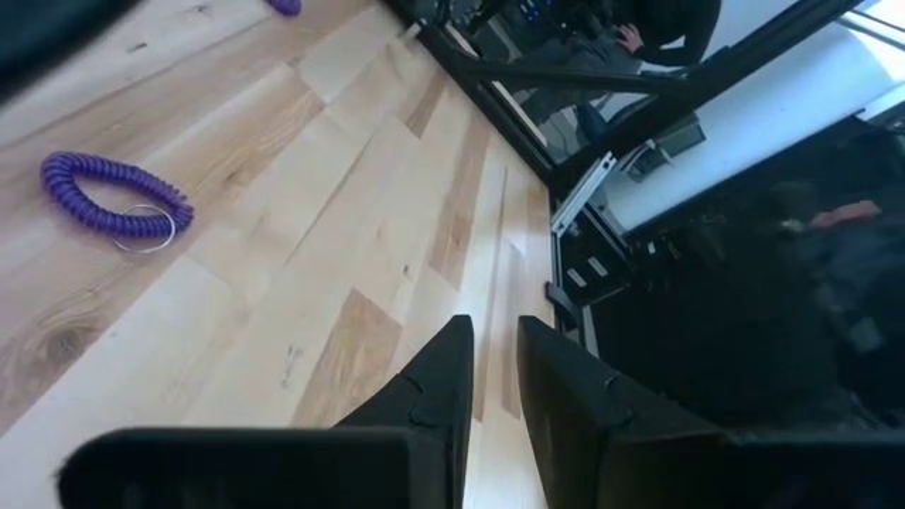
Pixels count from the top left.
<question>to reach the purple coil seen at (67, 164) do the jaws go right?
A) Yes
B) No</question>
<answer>B) No</answer>
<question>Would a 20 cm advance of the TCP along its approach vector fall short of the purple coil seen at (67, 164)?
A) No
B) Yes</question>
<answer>A) No</answer>
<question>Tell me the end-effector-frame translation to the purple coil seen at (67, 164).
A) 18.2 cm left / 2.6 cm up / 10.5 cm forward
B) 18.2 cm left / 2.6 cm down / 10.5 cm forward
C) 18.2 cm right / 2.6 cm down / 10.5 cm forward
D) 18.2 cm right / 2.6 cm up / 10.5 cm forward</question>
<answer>A) 18.2 cm left / 2.6 cm up / 10.5 cm forward</answer>
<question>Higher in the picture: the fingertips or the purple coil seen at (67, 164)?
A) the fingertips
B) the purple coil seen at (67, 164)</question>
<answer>B) the purple coil seen at (67, 164)</answer>
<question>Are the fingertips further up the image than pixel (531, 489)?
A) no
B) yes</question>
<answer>B) yes</answer>
